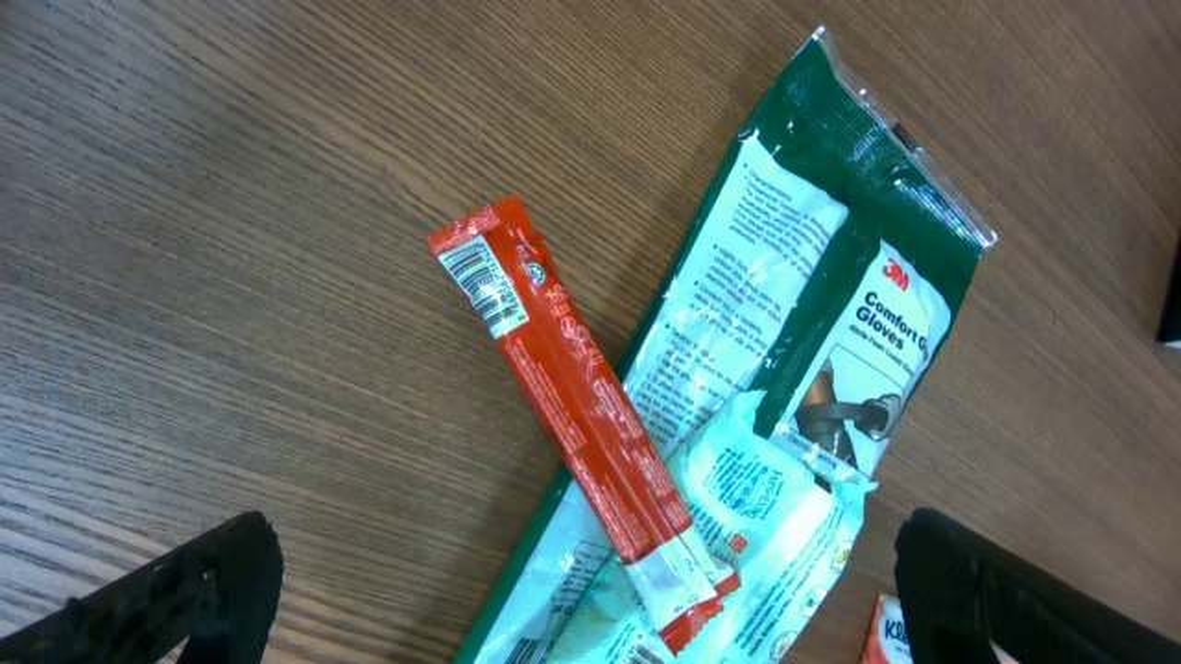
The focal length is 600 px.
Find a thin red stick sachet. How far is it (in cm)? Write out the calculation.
Pixel: (489, 249)
Edges: (471, 216), (710, 619)
Span in pixels = sqrt((710 - 471)^2 + (619 - 216)^2) = 469 px
Actual span: about 15.1 cm
Distance from the camera = focal length * actual span / span in pixels = 600 * 15.1 / 469 = 19.3 cm
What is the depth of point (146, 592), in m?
0.067
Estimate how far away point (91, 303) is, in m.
0.160
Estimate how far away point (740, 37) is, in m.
0.223
